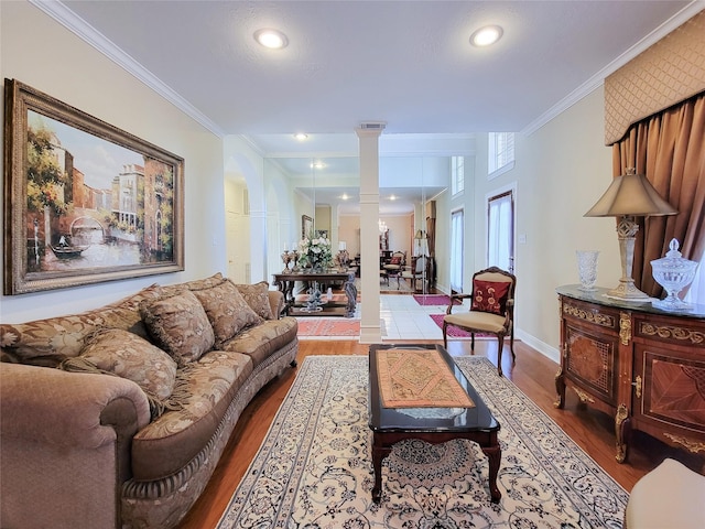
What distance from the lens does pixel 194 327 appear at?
2.18m

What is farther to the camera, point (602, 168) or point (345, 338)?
point (345, 338)

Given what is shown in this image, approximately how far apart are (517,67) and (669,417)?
2.57 meters

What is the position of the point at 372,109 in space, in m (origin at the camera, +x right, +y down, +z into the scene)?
(0.22, -1.66, 3.29)

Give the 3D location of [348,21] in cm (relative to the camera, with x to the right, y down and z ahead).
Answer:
(-2, -155, 196)

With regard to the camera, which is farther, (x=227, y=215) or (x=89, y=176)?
(x=227, y=215)

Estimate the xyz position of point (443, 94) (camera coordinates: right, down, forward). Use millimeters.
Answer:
(863, -1617, 2918)

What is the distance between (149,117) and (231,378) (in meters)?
2.33

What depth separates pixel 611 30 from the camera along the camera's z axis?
2.06 meters

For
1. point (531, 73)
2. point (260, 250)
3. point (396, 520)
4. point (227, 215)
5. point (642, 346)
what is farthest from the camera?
point (227, 215)

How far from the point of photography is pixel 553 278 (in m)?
3.44

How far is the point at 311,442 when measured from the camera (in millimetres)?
2012

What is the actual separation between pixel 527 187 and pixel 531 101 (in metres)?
1.17

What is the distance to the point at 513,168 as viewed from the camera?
14.3ft

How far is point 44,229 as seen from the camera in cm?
175

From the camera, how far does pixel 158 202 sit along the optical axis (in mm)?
2719

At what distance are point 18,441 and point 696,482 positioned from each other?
97.6 inches

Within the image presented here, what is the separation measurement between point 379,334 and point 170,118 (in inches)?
129

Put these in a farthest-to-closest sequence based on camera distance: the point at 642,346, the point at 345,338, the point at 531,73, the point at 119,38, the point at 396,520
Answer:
the point at 345,338, the point at 531,73, the point at 119,38, the point at 642,346, the point at 396,520

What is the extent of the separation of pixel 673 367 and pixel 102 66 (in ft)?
13.2

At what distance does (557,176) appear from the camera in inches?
132

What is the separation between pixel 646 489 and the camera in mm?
1013

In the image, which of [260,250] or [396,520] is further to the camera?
[260,250]
